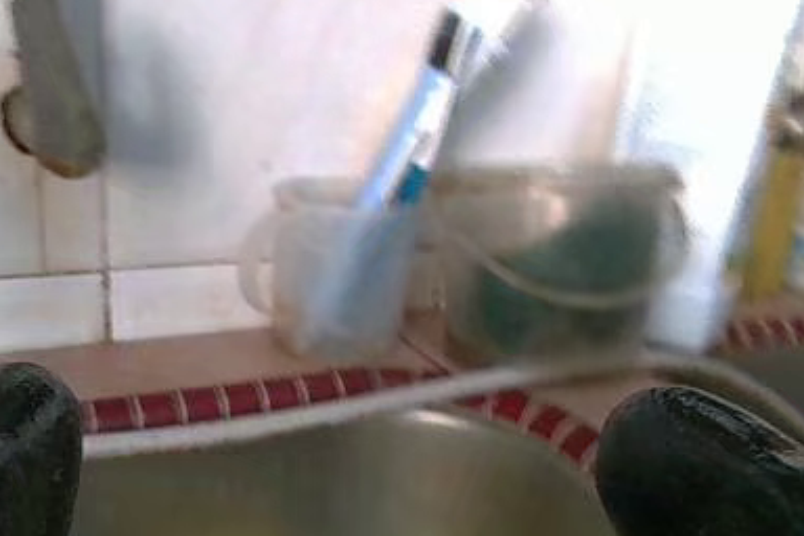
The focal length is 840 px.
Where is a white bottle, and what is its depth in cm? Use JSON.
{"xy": [715, 28], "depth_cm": 40.3}
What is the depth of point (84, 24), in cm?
36.6
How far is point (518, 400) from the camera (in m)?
0.391
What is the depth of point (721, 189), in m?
0.422
